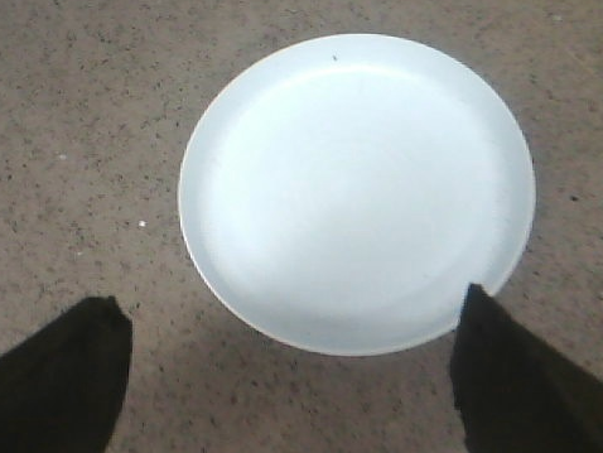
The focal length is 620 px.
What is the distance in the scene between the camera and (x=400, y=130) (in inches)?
13.74

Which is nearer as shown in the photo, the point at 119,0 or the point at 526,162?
the point at 526,162

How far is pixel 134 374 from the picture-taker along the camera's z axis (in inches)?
12.52

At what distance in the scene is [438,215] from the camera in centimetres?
33.0

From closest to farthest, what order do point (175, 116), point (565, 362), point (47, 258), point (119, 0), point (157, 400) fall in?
1. point (565, 362)
2. point (157, 400)
3. point (47, 258)
4. point (175, 116)
5. point (119, 0)

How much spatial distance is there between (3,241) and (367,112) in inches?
8.63

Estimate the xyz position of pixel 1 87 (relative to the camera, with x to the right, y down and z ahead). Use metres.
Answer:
(-0.188, -0.087, 0.385)

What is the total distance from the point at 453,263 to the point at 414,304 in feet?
0.10

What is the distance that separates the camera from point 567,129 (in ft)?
1.14

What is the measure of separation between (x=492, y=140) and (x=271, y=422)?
187 mm

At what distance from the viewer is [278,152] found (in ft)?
1.15

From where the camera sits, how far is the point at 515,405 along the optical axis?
0.307ft

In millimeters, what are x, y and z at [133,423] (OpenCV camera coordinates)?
(-83, 97, 309)

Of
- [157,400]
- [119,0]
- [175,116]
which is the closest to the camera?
[157,400]

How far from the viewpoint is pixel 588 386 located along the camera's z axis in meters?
0.08

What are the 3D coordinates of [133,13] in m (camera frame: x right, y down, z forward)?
(-0.109, -0.139, 0.397)

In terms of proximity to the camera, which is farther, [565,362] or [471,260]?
[471,260]

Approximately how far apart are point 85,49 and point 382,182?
209 mm

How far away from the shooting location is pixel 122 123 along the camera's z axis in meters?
0.37

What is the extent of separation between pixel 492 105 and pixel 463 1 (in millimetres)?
87

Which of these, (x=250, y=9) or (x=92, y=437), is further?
(x=250, y=9)

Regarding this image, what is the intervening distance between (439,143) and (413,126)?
1.8cm

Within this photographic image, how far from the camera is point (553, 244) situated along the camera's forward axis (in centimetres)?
32.5
